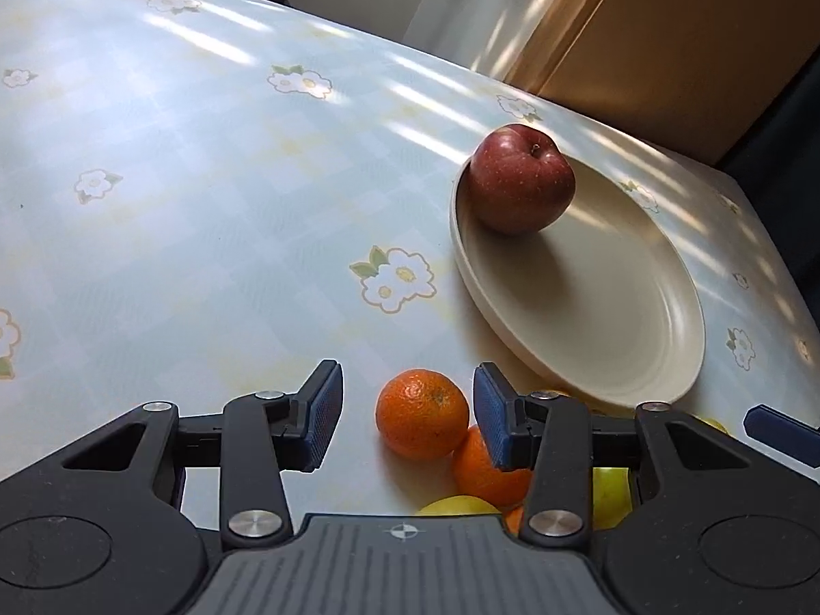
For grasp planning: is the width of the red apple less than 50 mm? No.
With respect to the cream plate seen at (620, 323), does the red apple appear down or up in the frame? up
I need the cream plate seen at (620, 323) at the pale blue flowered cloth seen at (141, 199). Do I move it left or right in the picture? left
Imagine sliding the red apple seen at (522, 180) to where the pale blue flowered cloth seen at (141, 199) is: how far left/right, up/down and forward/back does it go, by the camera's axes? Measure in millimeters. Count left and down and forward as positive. (+192, +12, -38)
